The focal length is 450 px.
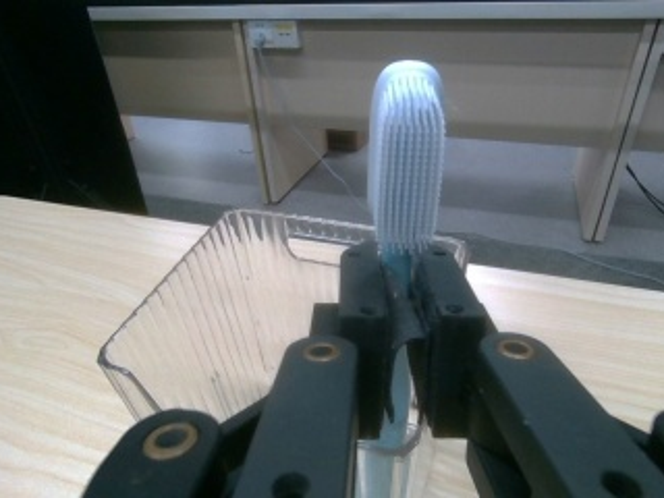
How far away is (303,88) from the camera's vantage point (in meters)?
1.420

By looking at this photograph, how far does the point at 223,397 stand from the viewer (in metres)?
0.219

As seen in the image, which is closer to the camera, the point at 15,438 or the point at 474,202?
the point at 15,438

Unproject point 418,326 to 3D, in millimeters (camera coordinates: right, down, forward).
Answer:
(16, 15, 84)

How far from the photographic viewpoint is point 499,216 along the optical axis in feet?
5.163

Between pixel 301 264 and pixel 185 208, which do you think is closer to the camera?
pixel 301 264

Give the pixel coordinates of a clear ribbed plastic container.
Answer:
[194,281]

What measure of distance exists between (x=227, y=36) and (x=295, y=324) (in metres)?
1.406

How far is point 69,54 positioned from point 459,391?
1333 millimetres

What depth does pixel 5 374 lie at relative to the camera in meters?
0.290

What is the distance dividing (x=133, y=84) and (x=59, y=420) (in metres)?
1.637

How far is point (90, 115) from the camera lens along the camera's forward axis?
1204 millimetres

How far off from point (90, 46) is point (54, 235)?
87.0 centimetres

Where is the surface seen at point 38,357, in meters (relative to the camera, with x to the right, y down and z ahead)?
(-0.190, 0.071, 0.300)

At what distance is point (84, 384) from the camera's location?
0.912ft

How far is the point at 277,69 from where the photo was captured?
142.6 cm

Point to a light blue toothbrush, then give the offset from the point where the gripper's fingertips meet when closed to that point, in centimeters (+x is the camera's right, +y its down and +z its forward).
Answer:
[407,169], offset (0.1, -2.2, -2.6)

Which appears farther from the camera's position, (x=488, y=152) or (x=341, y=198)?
(x=488, y=152)

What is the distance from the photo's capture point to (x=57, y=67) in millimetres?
1152
